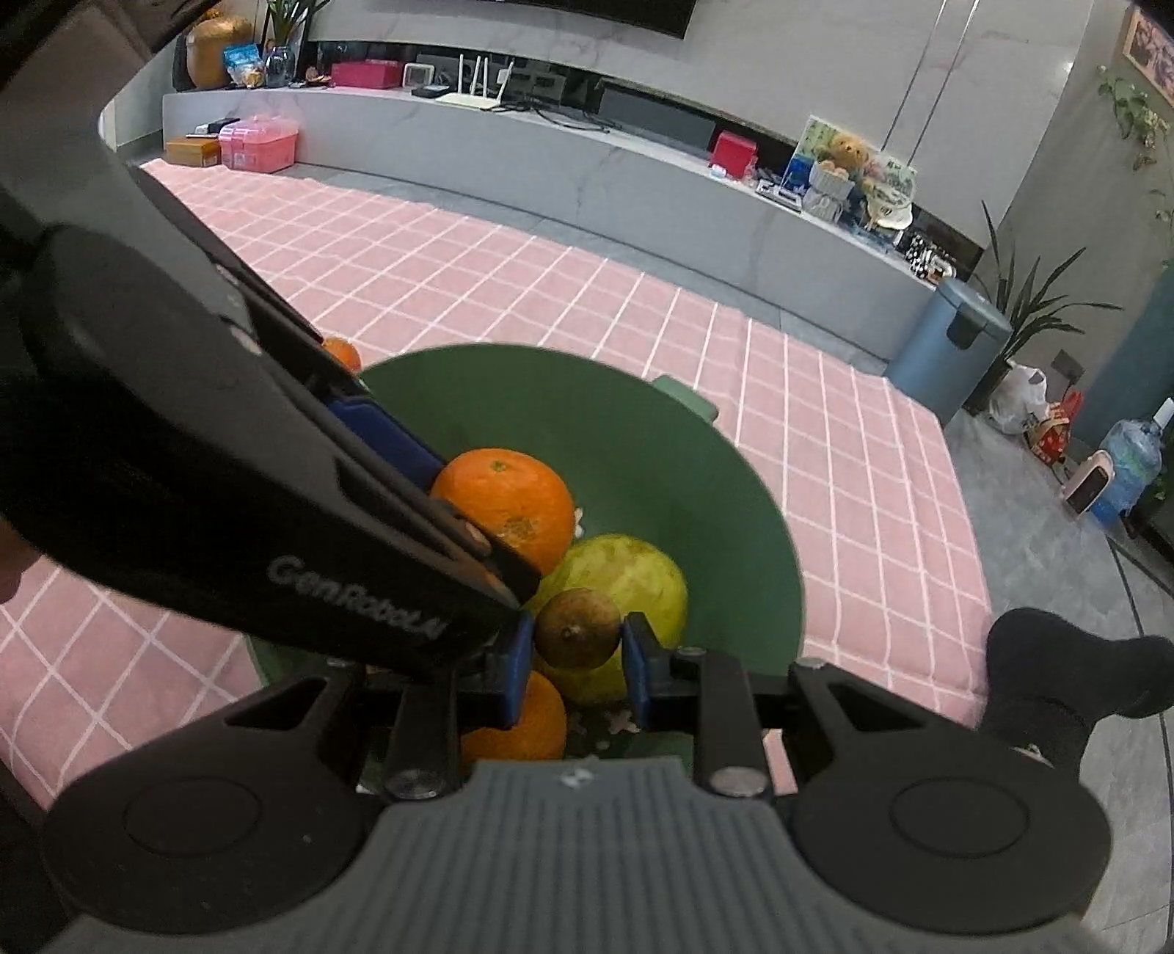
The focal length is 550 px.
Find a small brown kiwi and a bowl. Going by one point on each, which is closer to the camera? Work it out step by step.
Small brown kiwi: at (578, 630), depth ≈ 14.3 cm
Bowl: at (661, 456), depth ≈ 24.6 cm
Comparison: 14.3 < 24.6
Answer: small brown kiwi
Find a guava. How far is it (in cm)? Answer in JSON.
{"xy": [632, 580], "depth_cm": 19.2}
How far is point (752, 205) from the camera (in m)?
1.382
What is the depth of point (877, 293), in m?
1.411
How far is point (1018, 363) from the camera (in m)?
1.559
